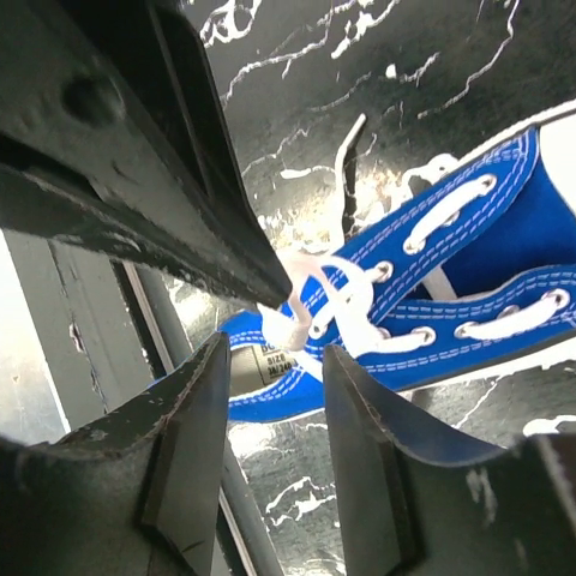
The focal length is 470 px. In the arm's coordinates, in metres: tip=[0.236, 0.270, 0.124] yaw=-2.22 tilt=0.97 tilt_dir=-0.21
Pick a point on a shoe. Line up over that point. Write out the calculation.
Shoe: pixel (516, 267)
Spot straight below the gripper: (334, 338)
Offset right in the picture ≈ 0.064 m
Offset up in the picture ≈ 0.028 m
Picture right, in the arm's axes = (cos(yaw), sin(yaw)) = (cos(-2.22), sin(-2.22)) = (-0.605, -0.797)
Picture up, in the arm's axes = (-sin(yaw), cos(yaw)) = (0.797, -0.605)
Move = offset right × picture right + offset up × picture up = 0.064 × (-0.605, -0.797) + 0.028 × (0.797, -0.605) = (-0.016, -0.068) m
Target = tip + move = (0.236, 0.270) + (-0.016, -0.068) = (0.220, 0.202) m
Length of the move = √((-0.016)² + (-0.068)²) = 0.070 m
Lined up before moving (within 0.02 m)? 0.070 ≥ 0.02, so no
